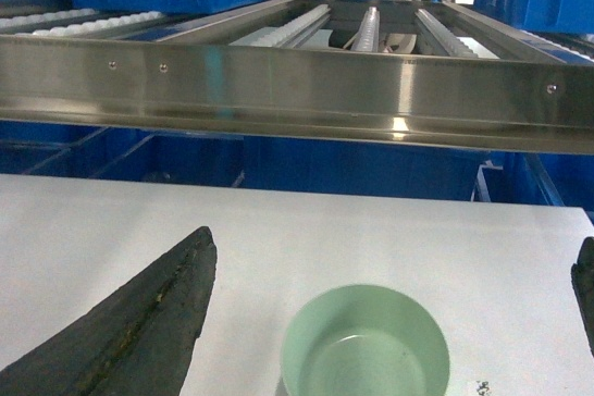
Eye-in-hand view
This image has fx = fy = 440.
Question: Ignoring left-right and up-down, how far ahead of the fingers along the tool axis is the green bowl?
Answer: 6.1 in.

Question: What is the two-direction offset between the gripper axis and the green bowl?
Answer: 0.2 in left, then 10.1 in down.

